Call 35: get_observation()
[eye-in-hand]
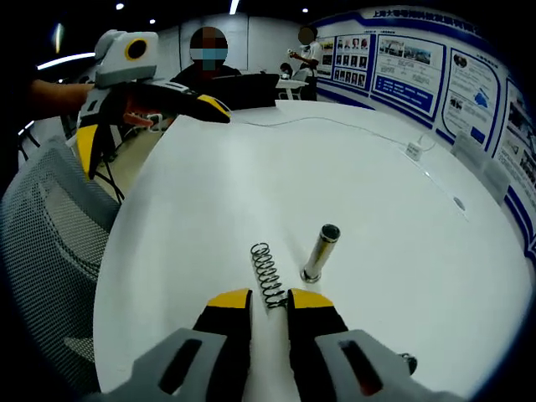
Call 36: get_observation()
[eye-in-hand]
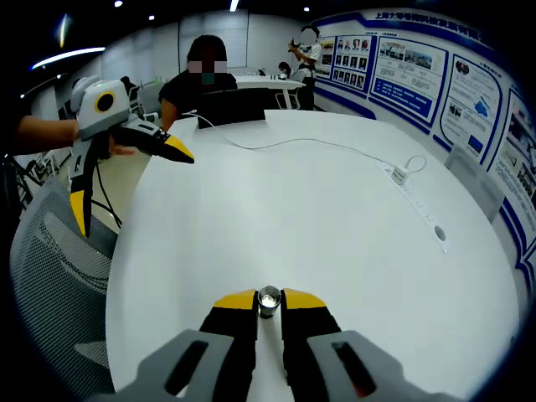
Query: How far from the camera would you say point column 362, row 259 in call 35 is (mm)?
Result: around 142 mm
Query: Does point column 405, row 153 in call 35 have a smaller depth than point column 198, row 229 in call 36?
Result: no
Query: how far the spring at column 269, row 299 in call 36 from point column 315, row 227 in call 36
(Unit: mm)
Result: around 152 mm
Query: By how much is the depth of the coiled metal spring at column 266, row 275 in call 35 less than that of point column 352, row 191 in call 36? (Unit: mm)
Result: 181 mm
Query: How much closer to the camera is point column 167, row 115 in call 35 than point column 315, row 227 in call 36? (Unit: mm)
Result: 76 mm
